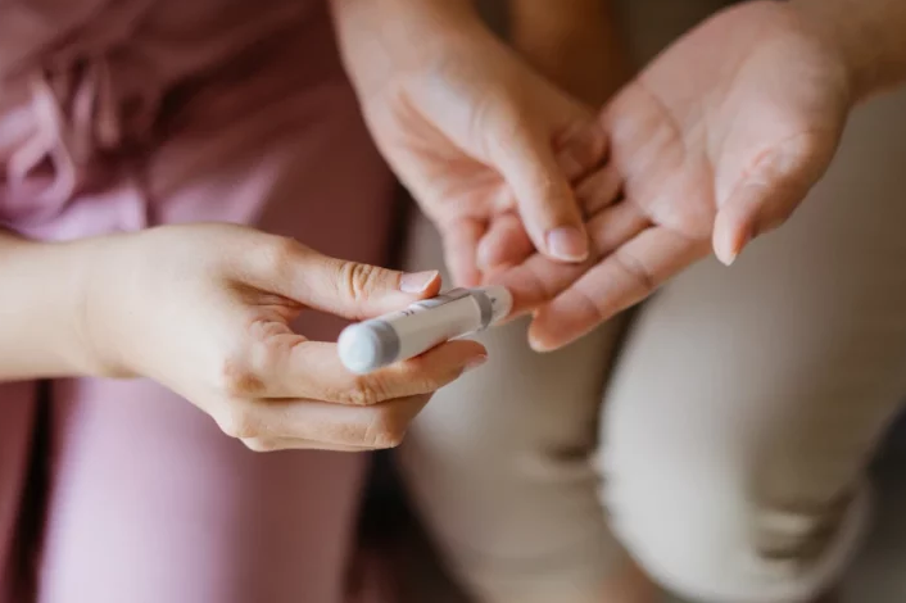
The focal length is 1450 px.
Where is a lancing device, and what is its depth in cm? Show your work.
Location: (422, 327)
Edge pixels: (339, 356), (512, 295)
Size in the image = √((512 - 339)² + (356 - 295)²) = 183 px
Physical size ≈ 8.0 cm
Distance = focal length × physical size / size in the image = 1450 × 8.0 / 183 = 63.4 cm
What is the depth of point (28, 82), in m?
0.79
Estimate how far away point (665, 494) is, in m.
0.85
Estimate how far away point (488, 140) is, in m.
0.80
